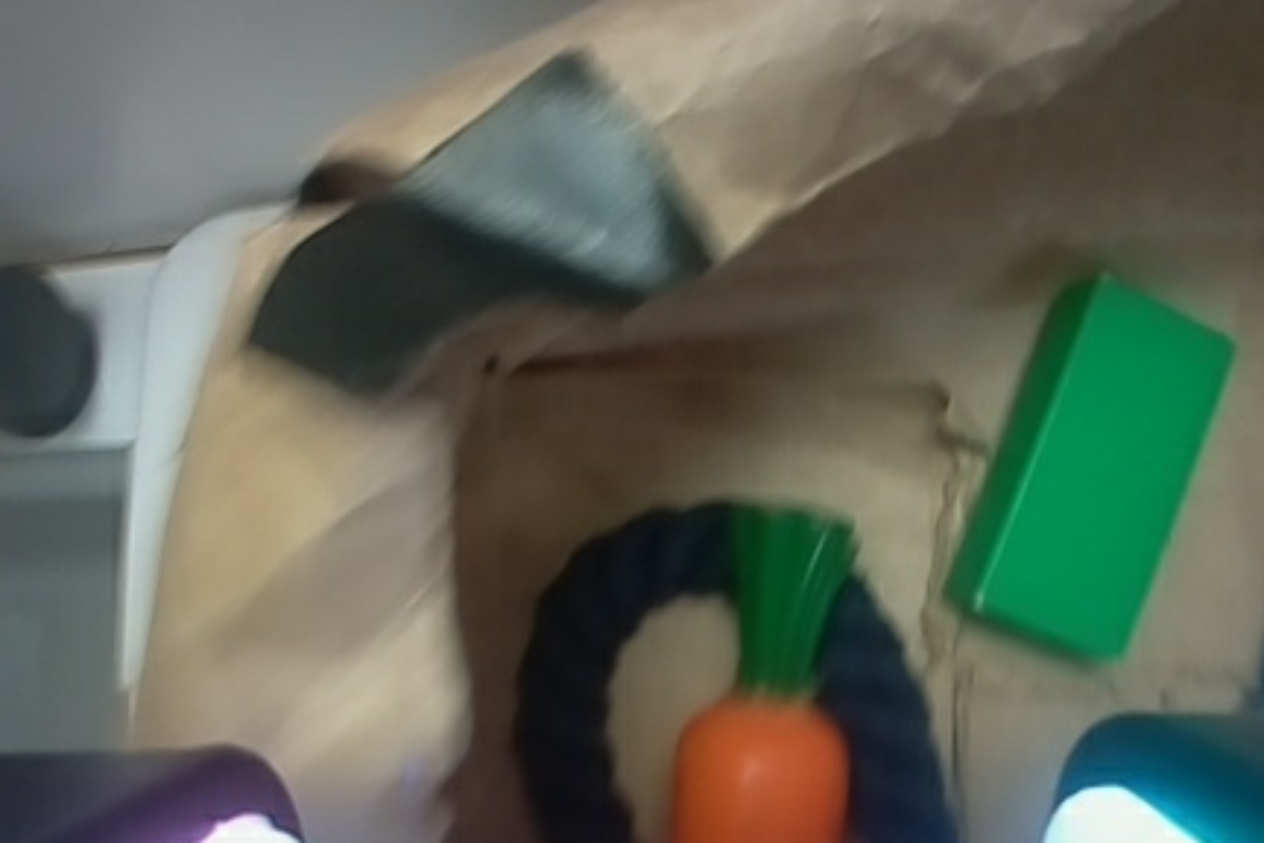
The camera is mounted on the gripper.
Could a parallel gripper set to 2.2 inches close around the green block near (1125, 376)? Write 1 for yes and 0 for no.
1
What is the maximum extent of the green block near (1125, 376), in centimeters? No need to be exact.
I make the green block near (1125, 376) about 6 centimeters.
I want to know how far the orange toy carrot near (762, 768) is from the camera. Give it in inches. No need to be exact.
It's 6 inches away.
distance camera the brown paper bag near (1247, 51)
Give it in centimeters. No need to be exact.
14 centimeters or so.
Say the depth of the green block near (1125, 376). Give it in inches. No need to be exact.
Its depth is about 6 inches.
